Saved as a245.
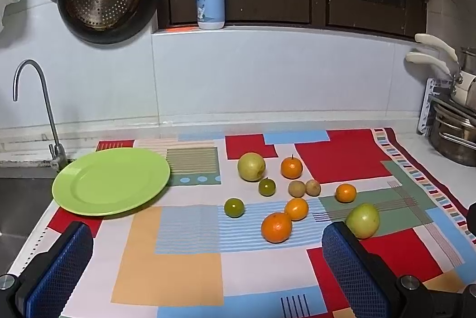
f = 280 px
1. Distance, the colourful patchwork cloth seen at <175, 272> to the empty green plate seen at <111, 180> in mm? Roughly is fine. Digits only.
243
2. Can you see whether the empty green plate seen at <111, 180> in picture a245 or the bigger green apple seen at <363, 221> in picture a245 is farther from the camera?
empty green plate
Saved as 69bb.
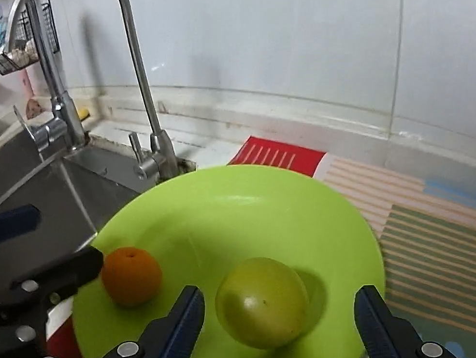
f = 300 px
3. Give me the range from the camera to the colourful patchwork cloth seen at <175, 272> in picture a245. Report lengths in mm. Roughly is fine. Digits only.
312
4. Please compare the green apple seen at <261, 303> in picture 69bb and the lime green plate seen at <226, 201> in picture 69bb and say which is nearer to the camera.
green apple
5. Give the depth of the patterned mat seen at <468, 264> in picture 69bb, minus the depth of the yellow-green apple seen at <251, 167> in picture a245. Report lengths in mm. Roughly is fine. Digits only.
-274
